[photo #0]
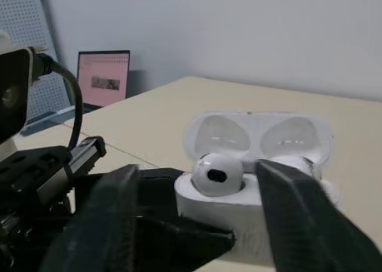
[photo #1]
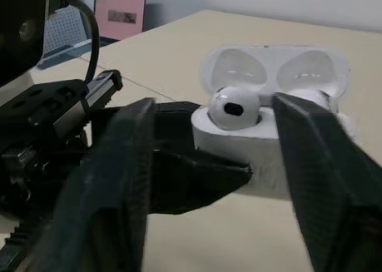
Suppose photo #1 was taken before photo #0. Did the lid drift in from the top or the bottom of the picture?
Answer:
the top
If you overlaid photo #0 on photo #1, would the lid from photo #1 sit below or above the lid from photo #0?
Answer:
above
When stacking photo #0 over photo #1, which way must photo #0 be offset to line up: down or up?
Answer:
up
